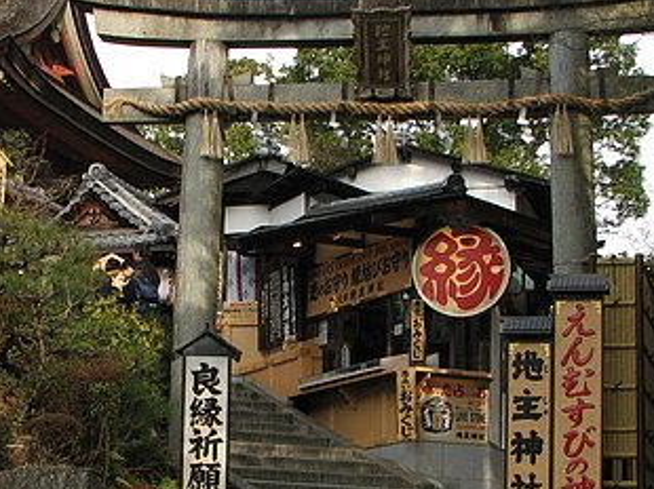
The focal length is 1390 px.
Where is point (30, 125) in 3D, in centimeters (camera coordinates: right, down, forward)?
(-590, -238, 2743)

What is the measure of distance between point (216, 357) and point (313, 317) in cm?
1014

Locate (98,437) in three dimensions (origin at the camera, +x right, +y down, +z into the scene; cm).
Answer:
(-205, 173, 1234)

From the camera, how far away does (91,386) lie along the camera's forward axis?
12261 mm

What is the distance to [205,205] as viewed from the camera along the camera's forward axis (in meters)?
16.0

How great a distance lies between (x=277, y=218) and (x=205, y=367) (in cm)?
1362

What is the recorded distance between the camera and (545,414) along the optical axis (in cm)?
1219

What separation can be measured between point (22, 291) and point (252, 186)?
46.4 ft

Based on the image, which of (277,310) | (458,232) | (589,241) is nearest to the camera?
(589,241)

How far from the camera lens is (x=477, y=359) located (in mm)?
21905

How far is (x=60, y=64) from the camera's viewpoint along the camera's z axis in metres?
29.8

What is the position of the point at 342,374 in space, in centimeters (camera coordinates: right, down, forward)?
(23, 194, 2075)

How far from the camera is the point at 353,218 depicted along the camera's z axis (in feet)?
69.4

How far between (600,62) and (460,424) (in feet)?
53.9

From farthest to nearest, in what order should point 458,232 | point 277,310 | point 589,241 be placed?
1. point 277,310
2. point 458,232
3. point 589,241

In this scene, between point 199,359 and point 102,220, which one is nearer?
point 199,359

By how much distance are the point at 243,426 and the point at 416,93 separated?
5611 mm

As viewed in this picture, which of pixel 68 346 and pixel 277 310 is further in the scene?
pixel 277 310

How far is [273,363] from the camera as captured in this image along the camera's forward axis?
944 inches

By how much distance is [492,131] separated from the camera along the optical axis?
119ft

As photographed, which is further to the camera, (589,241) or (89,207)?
(89,207)

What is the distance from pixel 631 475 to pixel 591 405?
8.15ft

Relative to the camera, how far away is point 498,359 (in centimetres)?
2176
